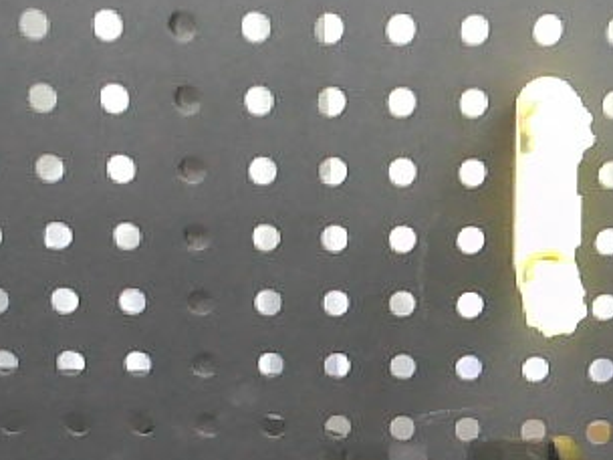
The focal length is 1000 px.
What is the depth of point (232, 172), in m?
0.232
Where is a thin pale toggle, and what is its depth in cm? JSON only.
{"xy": [549, 210], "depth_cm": 21.4}
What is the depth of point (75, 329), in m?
0.242
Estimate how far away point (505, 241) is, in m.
0.234
